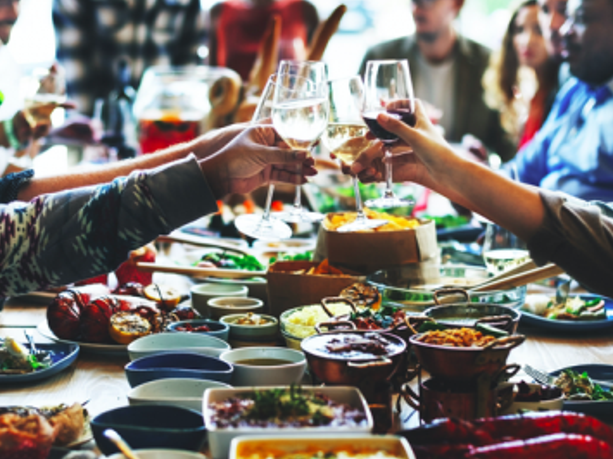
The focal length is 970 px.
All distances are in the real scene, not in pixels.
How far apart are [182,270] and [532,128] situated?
3100 mm

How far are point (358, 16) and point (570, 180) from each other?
3.26 metres

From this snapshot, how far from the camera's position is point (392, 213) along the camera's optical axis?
9.18 feet

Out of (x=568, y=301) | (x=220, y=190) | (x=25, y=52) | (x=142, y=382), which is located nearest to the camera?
(x=142, y=382)

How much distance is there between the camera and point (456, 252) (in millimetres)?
3021

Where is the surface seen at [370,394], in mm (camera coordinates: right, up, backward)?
(101, -259, -1516)

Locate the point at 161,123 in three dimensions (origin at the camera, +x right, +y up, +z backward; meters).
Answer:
(-0.52, 0.38, -3.50)

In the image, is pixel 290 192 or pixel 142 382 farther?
pixel 290 192

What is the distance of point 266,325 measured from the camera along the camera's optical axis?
7.04ft

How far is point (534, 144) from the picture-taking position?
4512 mm

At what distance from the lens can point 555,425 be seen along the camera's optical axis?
4.60 feet

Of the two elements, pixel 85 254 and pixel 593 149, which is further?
pixel 593 149

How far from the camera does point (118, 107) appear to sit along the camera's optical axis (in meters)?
4.38

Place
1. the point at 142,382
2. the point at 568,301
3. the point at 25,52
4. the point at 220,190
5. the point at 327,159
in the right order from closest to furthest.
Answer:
the point at 142,382 < the point at 220,190 < the point at 568,301 < the point at 327,159 < the point at 25,52

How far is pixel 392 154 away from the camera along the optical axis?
211 cm

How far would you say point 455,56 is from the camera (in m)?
5.39

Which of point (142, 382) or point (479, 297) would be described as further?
point (479, 297)

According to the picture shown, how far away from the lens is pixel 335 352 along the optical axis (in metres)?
1.56

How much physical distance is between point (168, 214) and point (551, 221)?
0.75m

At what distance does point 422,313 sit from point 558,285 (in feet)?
2.27

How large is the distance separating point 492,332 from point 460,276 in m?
0.84

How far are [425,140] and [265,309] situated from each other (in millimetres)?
856

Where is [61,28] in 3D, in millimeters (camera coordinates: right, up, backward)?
(-1367, 1122, -5453)
